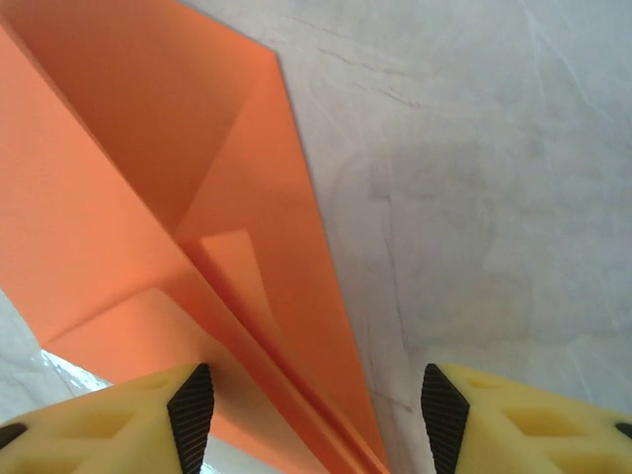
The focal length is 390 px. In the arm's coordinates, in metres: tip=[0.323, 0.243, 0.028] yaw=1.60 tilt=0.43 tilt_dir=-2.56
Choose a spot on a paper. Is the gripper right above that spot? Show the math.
Paper: at (148, 197)
Spot straight below the gripper: (331, 358)
Error right in the image ≈ -0.055 m
Error up in the image ≈ 0.045 m
Image right, in the arm's axes = (cos(yaw), sin(yaw)) = (cos(1.60), sin(1.60)) = (-0.029, 1.000)
Image up, in the arm's axes = (-sin(yaw), cos(yaw)) = (-1.000, -0.029)
Move = error right × image right + error up × image up = -0.055 × (-0.029, 1.000) + 0.045 × (-1.000, -0.029) = (-0.043, -0.056) m
Goal = tip + move = (0.323, 0.243) + (-0.043, -0.056) = (0.280, 0.187) m
Distance to move = √((-0.043)² + (-0.056)²) = 0.071 m
Lined up (within 0.02 m)? 0.071 ≥ 0.02, so no
